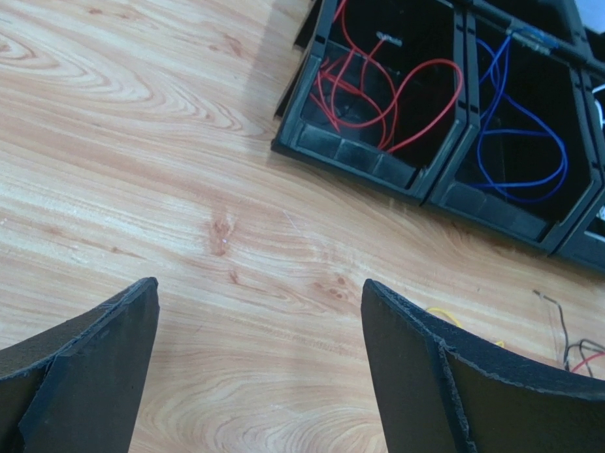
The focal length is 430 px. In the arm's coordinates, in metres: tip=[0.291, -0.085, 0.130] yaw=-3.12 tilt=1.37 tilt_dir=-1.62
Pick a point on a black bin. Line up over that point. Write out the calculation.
Black bin: pixel (352, 151)
Going straight down, the gripper lands at: (197, 360)
Offset right in the picture ≈ 0.089 m
Offset up in the picture ≈ 0.141 m
Picture right, in the arm's axes = (cos(yaw), sin(yaw)) = (cos(-3.12), sin(-3.12)) = (-1.000, -0.022)
Picture up, in the arm's axes = (-sin(yaw), cos(yaw)) = (0.022, -1.000)
Move = offset right × picture right + offset up × picture up = 0.089 × (-1.000, -0.022) + 0.141 × (0.022, -1.000) = (-0.086, -0.143) m
Target = tip + move = (0.291, -0.085) + (-0.086, -0.143) = (0.205, -0.228) m
Length of the move = √((-0.086)² + (-0.143)²) = 0.167 m
Lined up to begin with (within 0.02 m)? 0.167 ≥ 0.02, so no
